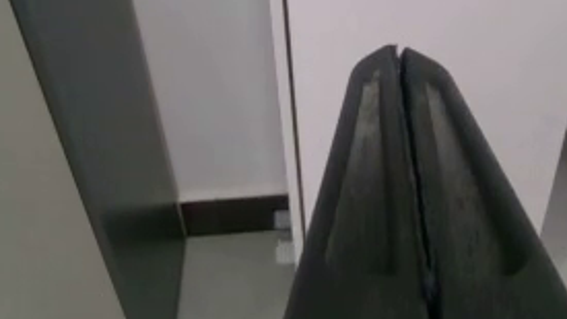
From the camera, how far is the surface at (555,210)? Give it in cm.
The surface at (555,210) sits about 75.0 cm away.
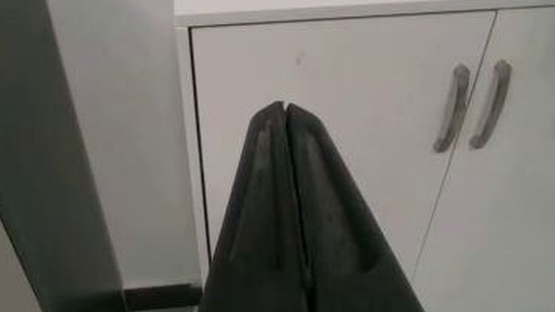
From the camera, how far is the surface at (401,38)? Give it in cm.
The surface at (401,38) sits about 35.0 cm away.
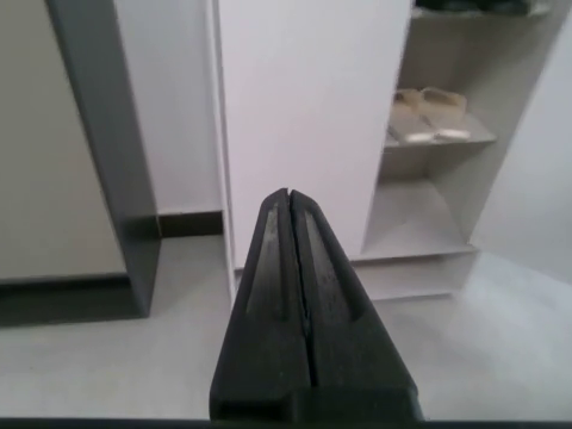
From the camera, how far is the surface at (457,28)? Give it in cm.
The surface at (457,28) sits about 69.7 cm away.
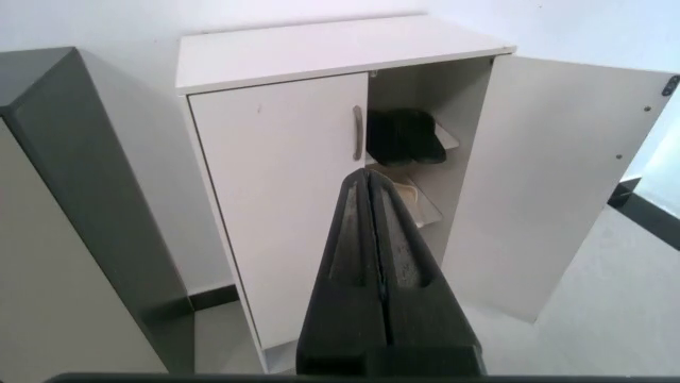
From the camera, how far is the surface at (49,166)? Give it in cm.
The surface at (49,166) sits about 38.2 cm away.
